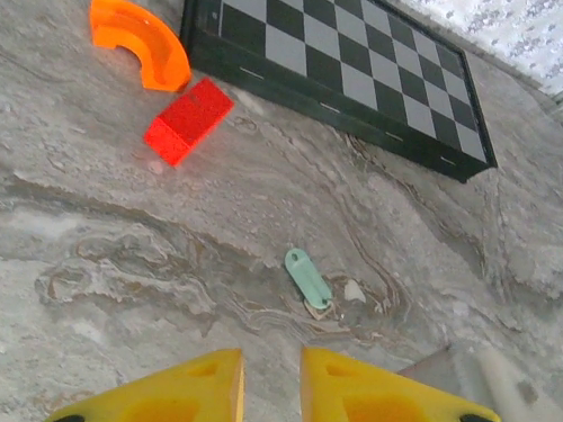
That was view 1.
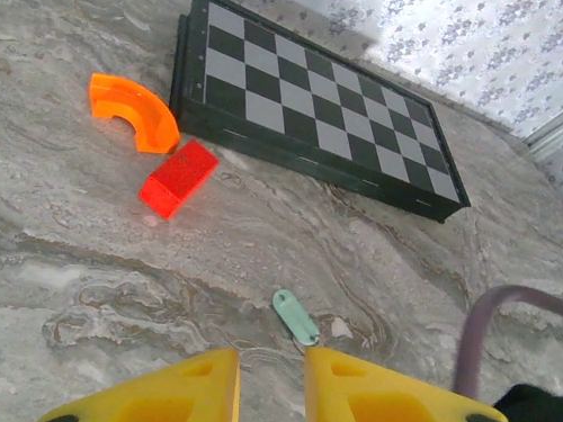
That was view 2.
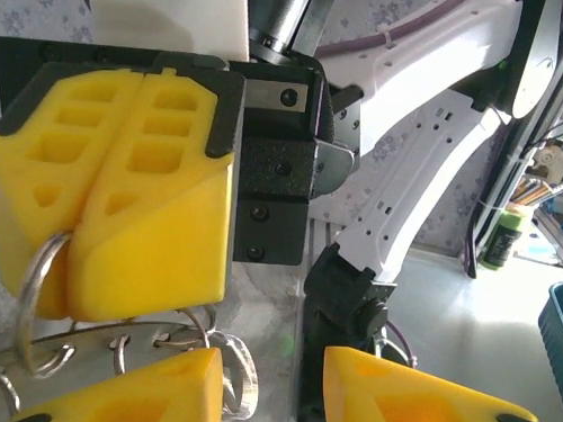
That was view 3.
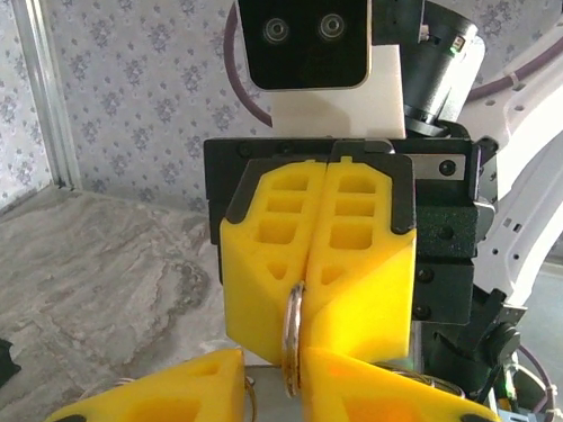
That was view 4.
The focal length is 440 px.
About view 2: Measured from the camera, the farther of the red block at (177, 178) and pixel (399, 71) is pixel (399, 71).
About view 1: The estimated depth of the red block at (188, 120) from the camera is 29.0 cm.
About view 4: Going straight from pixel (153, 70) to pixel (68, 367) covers 51.7 cm.
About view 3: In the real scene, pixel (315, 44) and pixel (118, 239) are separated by 19.6 cm, point to point.
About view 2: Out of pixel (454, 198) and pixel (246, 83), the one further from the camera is pixel (454, 198).
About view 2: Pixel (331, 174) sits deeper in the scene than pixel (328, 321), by 8.4 cm.
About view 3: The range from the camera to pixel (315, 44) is 23.9 cm.
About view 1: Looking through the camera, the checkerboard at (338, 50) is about 40.8 cm away.
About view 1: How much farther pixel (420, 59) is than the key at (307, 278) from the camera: 16.7 cm.
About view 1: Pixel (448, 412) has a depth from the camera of 6.5 cm.
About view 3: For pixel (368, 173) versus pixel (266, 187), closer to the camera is pixel (266, 187).
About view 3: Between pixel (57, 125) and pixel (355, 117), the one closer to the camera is pixel (57, 125).
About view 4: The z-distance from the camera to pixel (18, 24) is 76.7 cm.
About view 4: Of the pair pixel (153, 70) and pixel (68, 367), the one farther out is pixel (153, 70).
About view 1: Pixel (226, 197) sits 32.0 cm from the camera.
